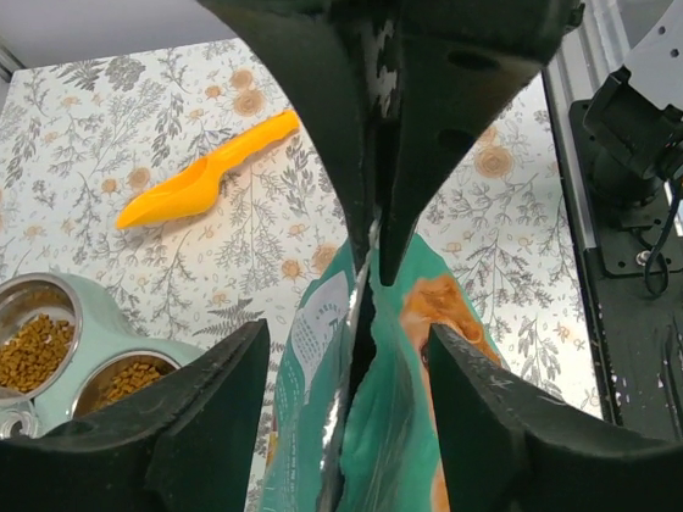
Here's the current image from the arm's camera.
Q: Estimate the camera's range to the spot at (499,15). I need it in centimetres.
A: It's about 6.6cm away.
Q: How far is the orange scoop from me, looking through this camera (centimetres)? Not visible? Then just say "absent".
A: The depth is 57.1cm.
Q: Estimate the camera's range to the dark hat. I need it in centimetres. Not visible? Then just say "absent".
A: absent
